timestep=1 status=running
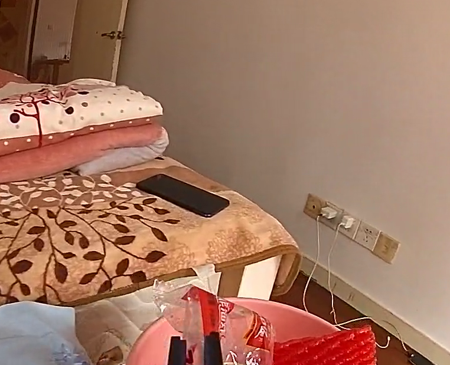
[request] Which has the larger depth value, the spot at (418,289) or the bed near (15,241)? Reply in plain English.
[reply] The spot at (418,289), I'd say.
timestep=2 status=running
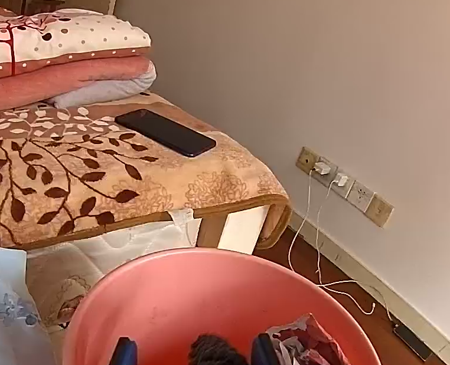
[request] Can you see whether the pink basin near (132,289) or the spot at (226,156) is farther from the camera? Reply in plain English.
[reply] Farther: the spot at (226,156)
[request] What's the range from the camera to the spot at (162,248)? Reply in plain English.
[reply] Maybe 0.488 meters.
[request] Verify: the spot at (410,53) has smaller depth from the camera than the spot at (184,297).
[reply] No
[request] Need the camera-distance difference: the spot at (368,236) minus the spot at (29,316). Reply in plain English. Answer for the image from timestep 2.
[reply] The spot at (368,236) is 1.007 meters farther back.
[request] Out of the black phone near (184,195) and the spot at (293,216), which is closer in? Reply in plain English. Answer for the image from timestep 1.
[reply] The black phone near (184,195), I think.
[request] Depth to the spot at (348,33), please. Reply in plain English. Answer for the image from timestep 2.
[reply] About 1.216 meters from the camera.
